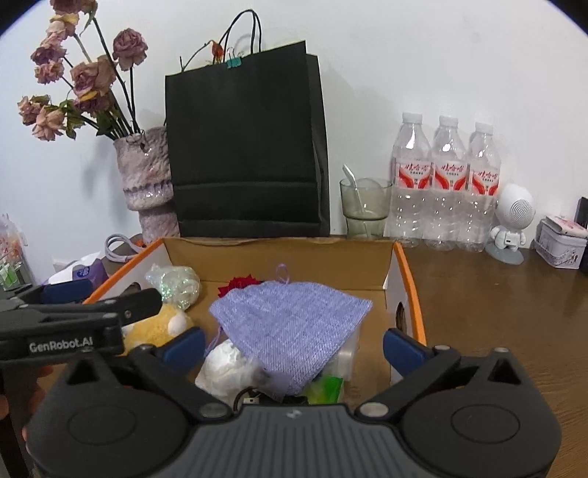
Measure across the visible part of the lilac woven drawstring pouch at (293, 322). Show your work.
True size: about 10.1 cm
Edge pixels: (243, 355), (342, 291)
Apparent size = sqrt((342 - 243)^2 + (355 - 291)^2) = 118 px
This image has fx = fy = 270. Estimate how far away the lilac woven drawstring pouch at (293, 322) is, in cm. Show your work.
Depth = focal length * true size / apparent size = 270 * 10.1 / 118 = 23.1 cm
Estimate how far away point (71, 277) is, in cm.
27.3
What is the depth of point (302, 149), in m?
0.341
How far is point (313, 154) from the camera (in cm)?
34.0
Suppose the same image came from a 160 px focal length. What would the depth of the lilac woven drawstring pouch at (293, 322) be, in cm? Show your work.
Depth = focal length * true size / apparent size = 160 * 10.1 / 118 = 13.7 cm
